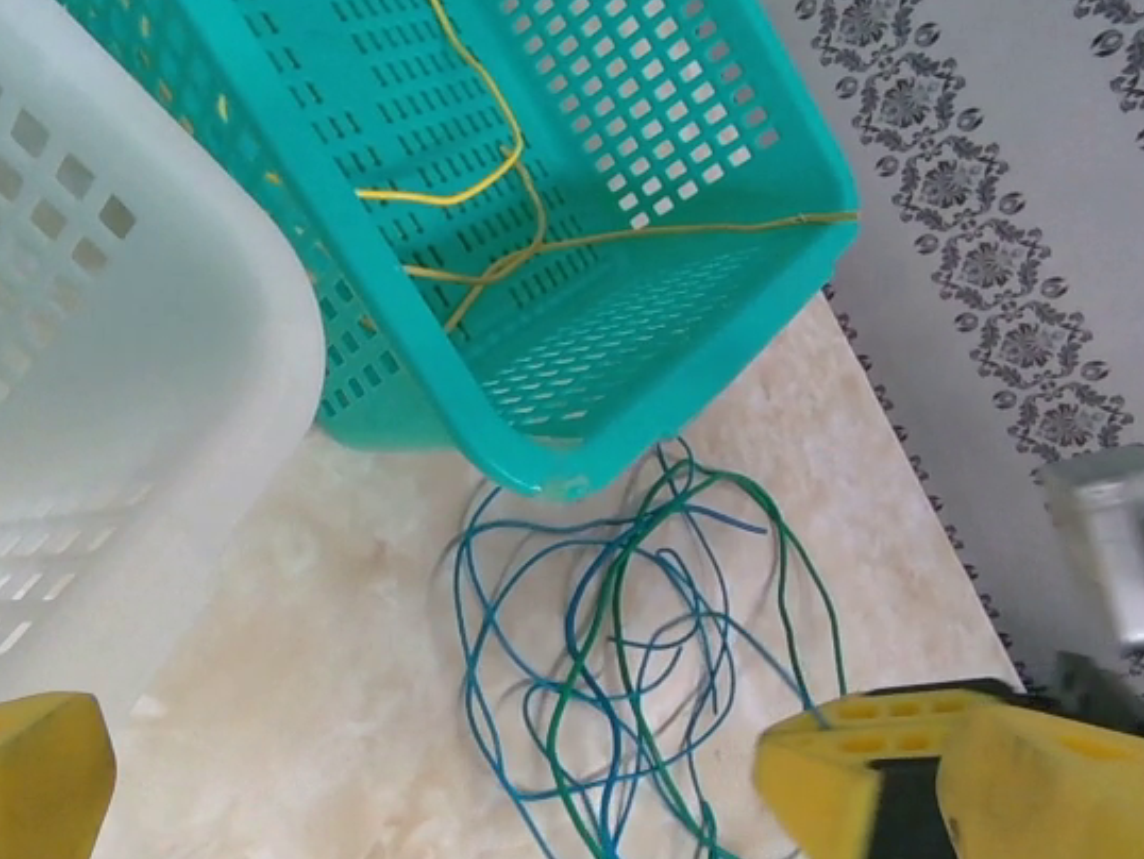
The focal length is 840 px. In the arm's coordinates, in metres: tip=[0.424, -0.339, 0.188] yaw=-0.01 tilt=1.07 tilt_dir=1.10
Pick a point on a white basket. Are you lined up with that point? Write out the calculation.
White basket: at (88, 324)
Spot straight below the gripper: (105, 789)
Gap right in the picture ~ -0.041 m
Gap up in the picture ~ 0.089 m
Picture right, in the arm's axes = (cos(yaw), sin(yaw)) = (cos(-0.01), sin(-0.01)) = (1.000, -0.010)
Picture up, in the arm's axes = (-sin(yaw), cos(yaw)) = (0.010, 1.000)
Move = gap right * picture right + gap up * picture up = -0.041 * (1.000, -0.010) + 0.089 * (0.010, 1.000) = (-0.040, 0.089) m
New position = tip + move = (0.424, -0.339) + (-0.040, 0.089) = (0.384, -0.250) m
Length of the move = sqrt((-0.040)**2 + 0.089**2) = 0.098 m
Lined up (within 0.02 m)? 0.098 >= 0.02, so no
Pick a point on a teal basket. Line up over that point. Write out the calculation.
Teal basket: at (286, 37)
Spot straight below the gripper: (105, 789)
Gap right in the picture ~ 0.004 m
Gap up in the picture ~ 0.264 m
Picture right, in the arm's axes = (cos(yaw), sin(yaw)) = (cos(-0.01), sin(-0.01)) = (1.000, -0.010)
Picture up, in the arm's axes = (-sin(yaw), cos(yaw)) = (0.010, 1.000)
Move = gap right * picture right + gap up * picture up = 0.004 * (1.000, -0.010) + 0.264 * (0.010, 1.000) = (0.007, 0.264) m
New position = tip + move = (0.424, -0.339) + (0.007, 0.264) = (0.431, -0.075) m
Length of the move = sqrt(0.007**2 + 0.264**2) = 0.264 m
Already lined up (within 0.02 m)? 0.264 >= 0.02, so no
